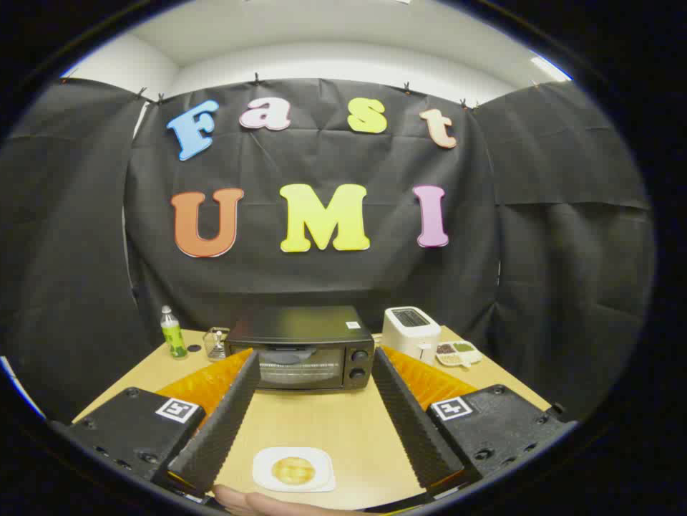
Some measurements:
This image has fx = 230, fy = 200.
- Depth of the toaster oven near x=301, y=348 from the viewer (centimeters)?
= 44.6
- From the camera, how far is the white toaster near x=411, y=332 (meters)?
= 0.551
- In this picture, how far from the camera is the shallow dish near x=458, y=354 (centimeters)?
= 61.4
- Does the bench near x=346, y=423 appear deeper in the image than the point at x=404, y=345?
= no
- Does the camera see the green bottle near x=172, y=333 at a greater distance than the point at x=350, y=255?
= no
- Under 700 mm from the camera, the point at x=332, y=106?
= no
